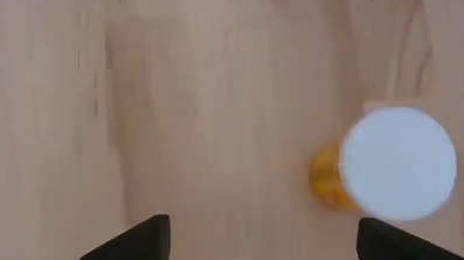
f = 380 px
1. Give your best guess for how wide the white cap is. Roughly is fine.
46 mm
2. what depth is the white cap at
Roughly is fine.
148 mm
